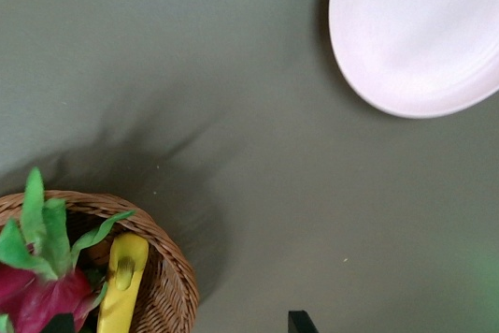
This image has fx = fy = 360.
> Sorting the image centre and the banana at (130, 248) by x descending, which comes first, the centre or the object?
[A] the centre [B] the object
A
> To centre the banana at (130, 248), which direction would be productive to pan, right or left?
[A] left [B] right
A
